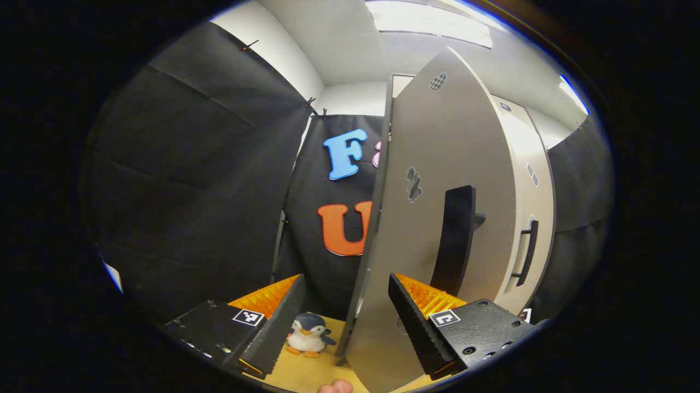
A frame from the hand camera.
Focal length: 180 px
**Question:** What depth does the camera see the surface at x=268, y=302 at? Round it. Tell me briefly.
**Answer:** 9 cm.

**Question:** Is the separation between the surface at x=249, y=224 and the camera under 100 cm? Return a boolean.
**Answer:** True

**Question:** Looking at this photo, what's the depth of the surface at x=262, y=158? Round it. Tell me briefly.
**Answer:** Looks like 75 cm.

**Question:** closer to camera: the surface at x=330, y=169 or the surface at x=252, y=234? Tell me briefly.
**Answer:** Going with the surface at x=252, y=234.

